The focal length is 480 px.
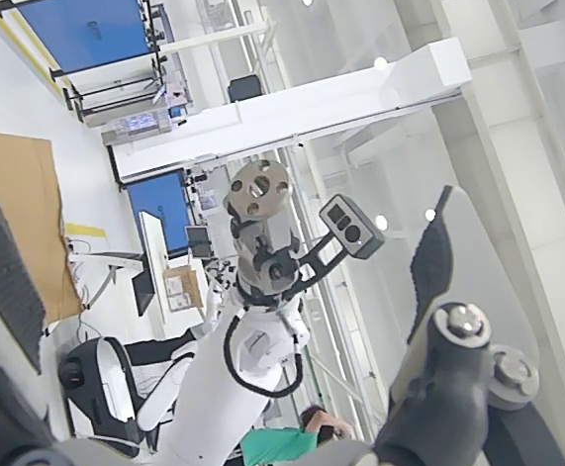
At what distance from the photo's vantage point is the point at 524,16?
4936 millimetres

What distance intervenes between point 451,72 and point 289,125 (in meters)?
1.914

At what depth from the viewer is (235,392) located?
0.561 metres

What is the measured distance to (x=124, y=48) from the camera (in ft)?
13.245

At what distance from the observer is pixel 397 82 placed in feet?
18.239

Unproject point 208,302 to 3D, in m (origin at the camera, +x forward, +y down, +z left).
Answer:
(3.035, 0.437, 0.465)

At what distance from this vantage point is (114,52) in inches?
159.64

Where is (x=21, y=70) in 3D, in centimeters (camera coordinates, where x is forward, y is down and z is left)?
(328.2, -124.1, 200.5)

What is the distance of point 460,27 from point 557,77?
111.4 cm

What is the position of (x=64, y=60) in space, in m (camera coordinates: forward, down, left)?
(3.922, -1.557, 1.963)

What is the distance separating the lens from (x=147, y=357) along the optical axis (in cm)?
313.0

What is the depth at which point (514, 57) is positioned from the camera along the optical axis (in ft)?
16.434

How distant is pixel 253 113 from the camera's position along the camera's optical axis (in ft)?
19.107

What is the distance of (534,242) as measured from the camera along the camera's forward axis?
5007 mm
